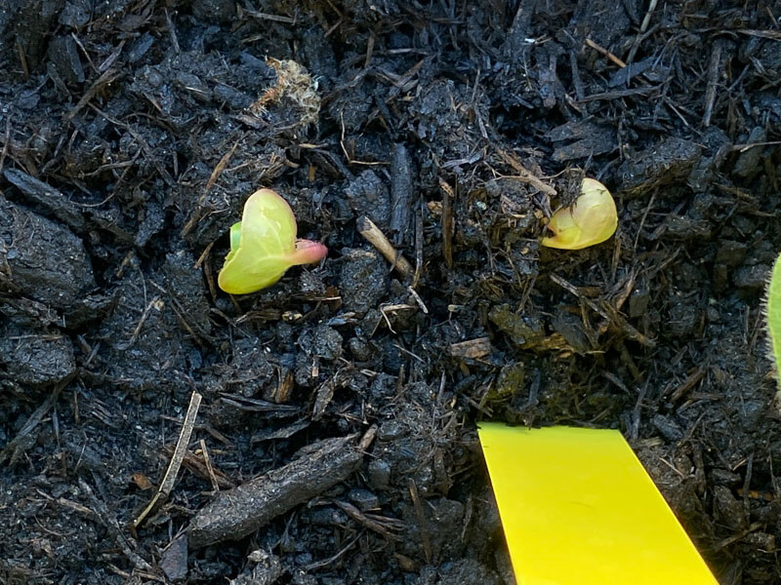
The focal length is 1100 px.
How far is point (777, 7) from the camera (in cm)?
16.7
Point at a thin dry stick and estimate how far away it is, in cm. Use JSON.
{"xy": [174, 459], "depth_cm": 15.8}
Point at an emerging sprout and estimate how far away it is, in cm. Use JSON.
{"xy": [265, 246], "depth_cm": 15.4}
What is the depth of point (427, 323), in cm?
16.6
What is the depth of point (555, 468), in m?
0.158
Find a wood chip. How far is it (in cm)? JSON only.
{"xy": [276, 491], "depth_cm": 15.6}
